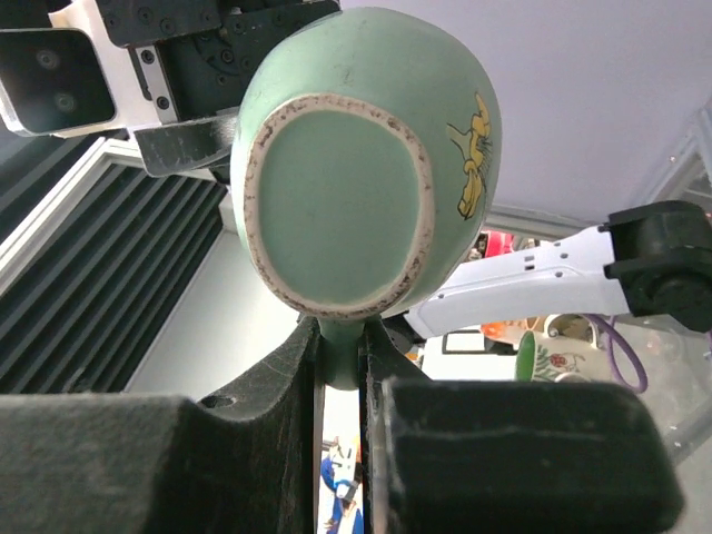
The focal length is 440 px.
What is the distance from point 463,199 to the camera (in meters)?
0.10

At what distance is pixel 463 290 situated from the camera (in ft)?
1.35

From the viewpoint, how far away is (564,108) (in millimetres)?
576

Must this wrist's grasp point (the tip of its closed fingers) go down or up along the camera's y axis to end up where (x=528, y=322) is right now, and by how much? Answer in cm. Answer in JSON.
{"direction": "down", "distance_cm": 7.9}

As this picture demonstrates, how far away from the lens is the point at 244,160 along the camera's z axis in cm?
9.6

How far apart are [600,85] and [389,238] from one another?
1.878 ft

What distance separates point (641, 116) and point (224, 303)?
3198mm

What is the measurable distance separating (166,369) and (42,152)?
1.57 metres

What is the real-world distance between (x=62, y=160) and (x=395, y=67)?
9.600 ft

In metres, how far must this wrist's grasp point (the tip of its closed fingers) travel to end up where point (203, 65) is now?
0.14

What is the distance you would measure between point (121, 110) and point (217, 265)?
3.55m

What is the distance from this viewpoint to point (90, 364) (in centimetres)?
285.6

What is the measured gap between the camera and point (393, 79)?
92mm

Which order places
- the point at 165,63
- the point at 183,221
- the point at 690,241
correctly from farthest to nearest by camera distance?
1. the point at 183,221
2. the point at 690,241
3. the point at 165,63

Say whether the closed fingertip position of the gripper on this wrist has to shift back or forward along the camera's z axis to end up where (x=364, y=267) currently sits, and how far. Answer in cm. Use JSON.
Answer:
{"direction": "back", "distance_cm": 5.1}

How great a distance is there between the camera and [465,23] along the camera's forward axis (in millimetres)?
524

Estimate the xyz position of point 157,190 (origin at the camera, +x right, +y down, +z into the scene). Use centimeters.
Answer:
(-151.6, -53.5, 318.8)

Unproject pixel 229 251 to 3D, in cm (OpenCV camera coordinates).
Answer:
(-113.3, -10.0, 368.0)

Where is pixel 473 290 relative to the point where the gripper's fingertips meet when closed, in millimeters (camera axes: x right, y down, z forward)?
(104, 8, 257)

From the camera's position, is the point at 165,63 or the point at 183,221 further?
the point at 183,221

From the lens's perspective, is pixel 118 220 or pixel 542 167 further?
pixel 118 220

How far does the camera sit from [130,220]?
298.9cm

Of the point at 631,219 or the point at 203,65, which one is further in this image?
the point at 631,219

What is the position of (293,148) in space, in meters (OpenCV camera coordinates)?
(-0.015, -0.024, 0.092)

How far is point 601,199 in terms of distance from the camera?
0.68 meters

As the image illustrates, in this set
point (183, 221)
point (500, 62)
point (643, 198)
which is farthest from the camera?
point (183, 221)

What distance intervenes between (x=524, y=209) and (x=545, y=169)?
0.08 m
